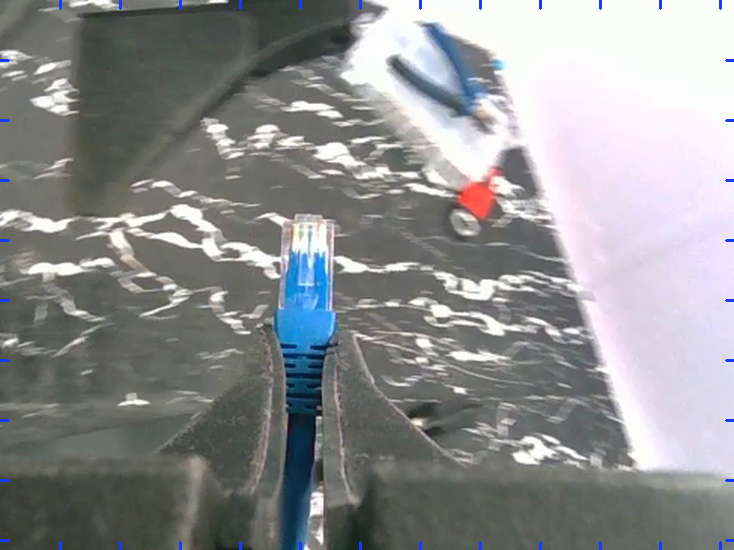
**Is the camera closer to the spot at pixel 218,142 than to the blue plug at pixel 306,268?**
No.

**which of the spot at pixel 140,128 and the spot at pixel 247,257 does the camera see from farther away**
The spot at pixel 247,257.

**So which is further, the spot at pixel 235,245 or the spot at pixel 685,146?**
The spot at pixel 685,146.

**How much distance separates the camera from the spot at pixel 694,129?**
Approximately 756 mm.

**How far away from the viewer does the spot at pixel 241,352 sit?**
Approximately 489 mm.

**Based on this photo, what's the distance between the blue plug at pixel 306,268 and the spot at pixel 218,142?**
Approximately 451 mm.

